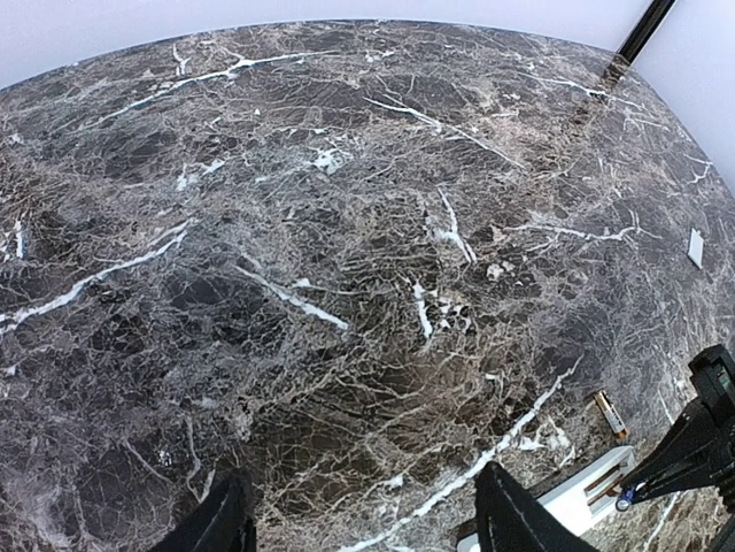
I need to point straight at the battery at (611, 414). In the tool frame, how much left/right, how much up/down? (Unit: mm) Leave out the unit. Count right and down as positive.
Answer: (190, 108)
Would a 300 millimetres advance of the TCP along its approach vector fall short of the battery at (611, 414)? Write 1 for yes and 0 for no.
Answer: 0
